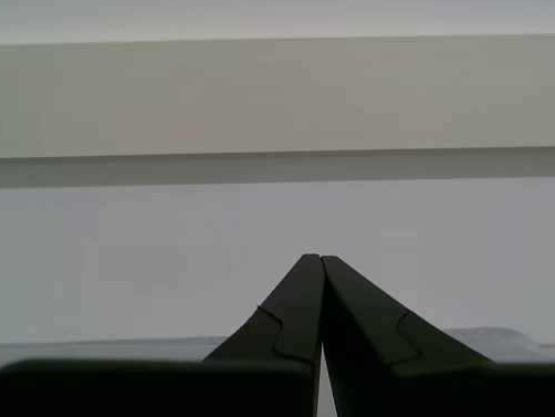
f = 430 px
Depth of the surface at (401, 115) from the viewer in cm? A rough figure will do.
43 centimetres
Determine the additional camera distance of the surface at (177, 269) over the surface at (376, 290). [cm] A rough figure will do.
47 centimetres
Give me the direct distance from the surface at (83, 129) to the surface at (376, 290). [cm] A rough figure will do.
43 centimetres
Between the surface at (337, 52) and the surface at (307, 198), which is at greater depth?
The surface at (307, 198)
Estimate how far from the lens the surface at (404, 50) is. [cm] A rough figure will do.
41 centimetres
